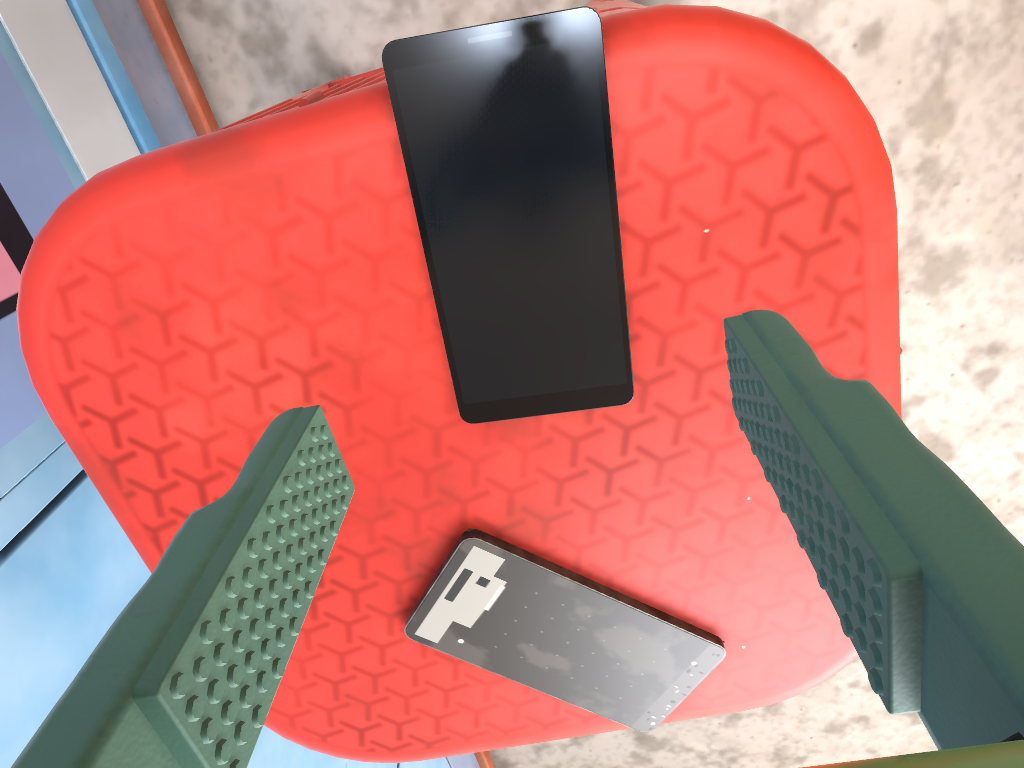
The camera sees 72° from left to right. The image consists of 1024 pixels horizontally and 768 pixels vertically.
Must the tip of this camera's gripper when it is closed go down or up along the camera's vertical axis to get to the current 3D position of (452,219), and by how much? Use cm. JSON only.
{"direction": "up", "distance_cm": 5.6}

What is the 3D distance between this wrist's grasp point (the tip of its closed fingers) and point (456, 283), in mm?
98

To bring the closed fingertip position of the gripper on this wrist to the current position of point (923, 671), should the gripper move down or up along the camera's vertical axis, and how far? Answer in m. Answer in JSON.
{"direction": "down", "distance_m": 0.028}

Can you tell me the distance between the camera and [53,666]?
36.1 centimetres

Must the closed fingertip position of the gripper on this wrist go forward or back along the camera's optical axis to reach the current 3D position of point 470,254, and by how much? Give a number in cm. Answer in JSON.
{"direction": "forward", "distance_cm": 8.3}

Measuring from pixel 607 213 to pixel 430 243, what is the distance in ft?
0.189

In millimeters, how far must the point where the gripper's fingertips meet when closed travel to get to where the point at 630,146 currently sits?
108

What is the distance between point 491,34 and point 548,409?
12.4cm

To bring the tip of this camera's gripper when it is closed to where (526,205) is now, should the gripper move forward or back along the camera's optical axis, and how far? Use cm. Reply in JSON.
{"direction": "forward", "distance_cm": 7.5}

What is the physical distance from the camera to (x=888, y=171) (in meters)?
0.220

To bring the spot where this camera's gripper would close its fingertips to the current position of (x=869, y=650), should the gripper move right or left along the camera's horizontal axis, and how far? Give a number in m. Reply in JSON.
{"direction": "right", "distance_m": 0.038}

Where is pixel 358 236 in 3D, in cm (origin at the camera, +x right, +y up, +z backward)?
(-5.0, 4.8, -23.0)

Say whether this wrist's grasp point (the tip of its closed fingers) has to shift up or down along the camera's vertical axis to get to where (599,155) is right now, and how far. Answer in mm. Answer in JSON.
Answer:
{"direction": "up", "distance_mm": 73}

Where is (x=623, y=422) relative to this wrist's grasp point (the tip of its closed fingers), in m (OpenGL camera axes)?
(0.038, -0.011, -0.113)

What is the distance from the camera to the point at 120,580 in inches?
16.52

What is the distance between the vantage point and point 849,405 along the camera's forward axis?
96 millimetres

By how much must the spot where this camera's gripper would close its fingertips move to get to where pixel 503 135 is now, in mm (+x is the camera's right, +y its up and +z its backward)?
(-6, 79, -66)

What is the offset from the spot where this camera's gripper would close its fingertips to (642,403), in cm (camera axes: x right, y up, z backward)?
(4.5, -0.4, -11.0)

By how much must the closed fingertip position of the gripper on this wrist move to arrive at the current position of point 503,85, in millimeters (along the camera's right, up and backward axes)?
(-6, 91, -60)
